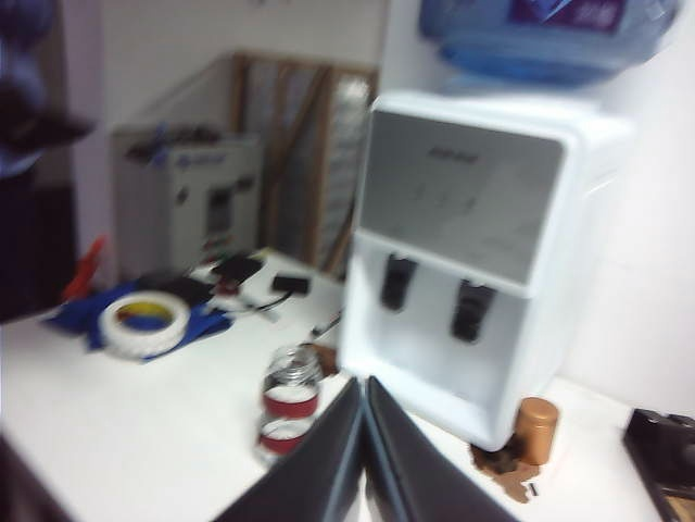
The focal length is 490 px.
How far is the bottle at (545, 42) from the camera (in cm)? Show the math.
Physical size ≈ 22.2 cm
Edges: (438, 42), (658, 42)
Apparent size = 658 − 438 = 220 px
Depth = focal length × physical size ÷ apparent size = 490 × 22.2 ÷ 220 = 49.4 cm
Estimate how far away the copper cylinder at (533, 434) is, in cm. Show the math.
Physical size ≈ 7.7 cm
Edges: (527, 462), (541, 399)
Apparent size = √((541 − 527)² + (462 − 399)²) = 65 px
Depth = focal length × physical size ÷ apparent size = 490 × 7.7 ÷ 65 = 58.0 cm
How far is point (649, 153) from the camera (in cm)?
65.6
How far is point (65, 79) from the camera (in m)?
2.053
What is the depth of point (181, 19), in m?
2.146
